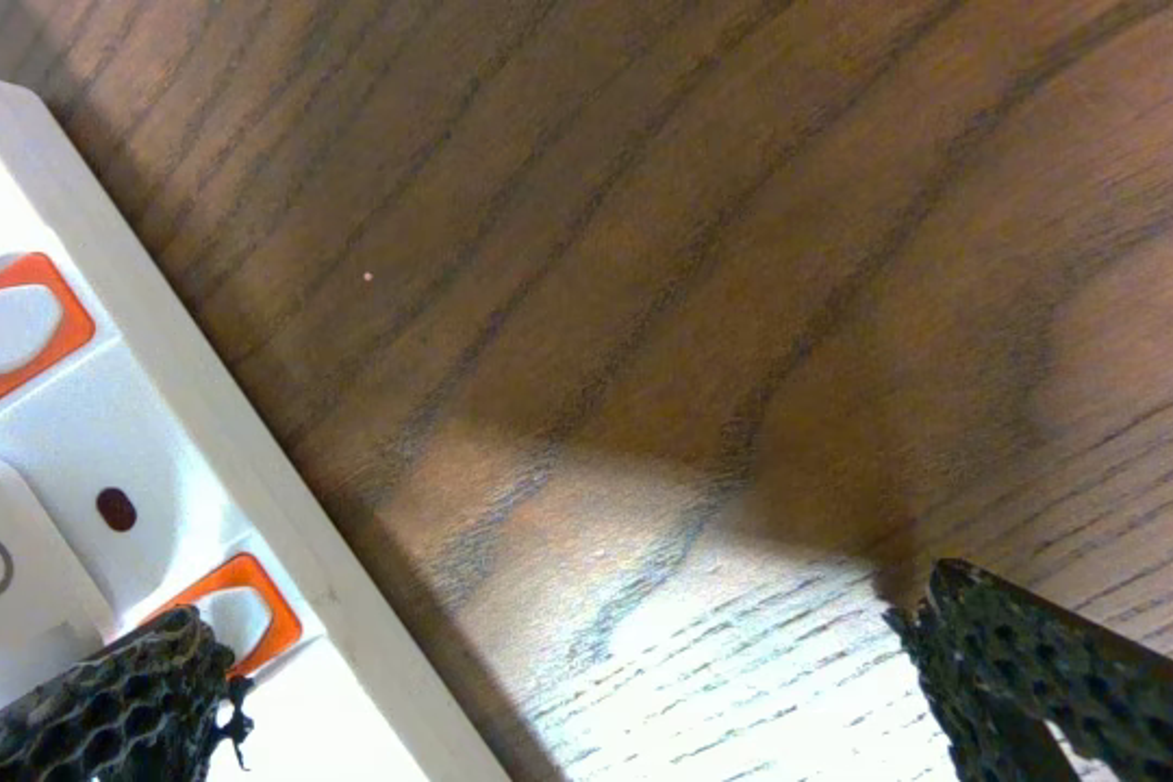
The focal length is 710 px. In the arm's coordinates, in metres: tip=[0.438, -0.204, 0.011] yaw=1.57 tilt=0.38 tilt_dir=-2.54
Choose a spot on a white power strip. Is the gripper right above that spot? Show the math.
White power strip: pixel (38, 361)
Spot straight below the gripper: (565, 592)
Offset right in the picture: about -0.074 m
Offset up in the picture: about 0.037 m
Picture right, in the arm's axes = (cos(yaw), sin(yaw)) = (cos(1.57), sin(1.57)) = (0.001, 1.000)
Picture up, in the arm's axes = (-sin(yaw), cos(yaw)) = (-1.000, 0.001)
Move = offset right * picture right + offset up * picture up = -0.074 * (0.001, 1.000) + 0.037 * (-1.000, 0.001) = (-0.037, -0.074) m
Target = tip + move = (0.438, -0.204) + (-0.037, -0.074) = (0.401, -0.278) m
Length of the move = sqrt((-0.037)^2 + (-0.074)^2) = 0.083 m
Lined up (within 0.02 m)? 0.083 >= 0.02, so no
